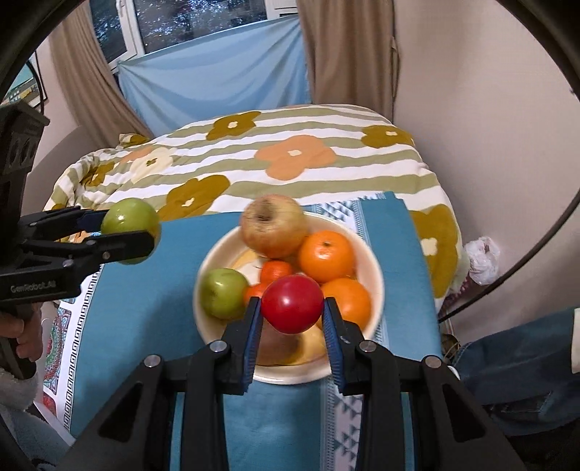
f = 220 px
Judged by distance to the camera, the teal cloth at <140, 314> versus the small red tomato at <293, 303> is farther.
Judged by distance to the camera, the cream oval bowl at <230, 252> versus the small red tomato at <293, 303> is farther.
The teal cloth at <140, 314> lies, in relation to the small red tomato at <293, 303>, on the left side of it in the image.
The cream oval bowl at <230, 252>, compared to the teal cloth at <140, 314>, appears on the right side in the image.
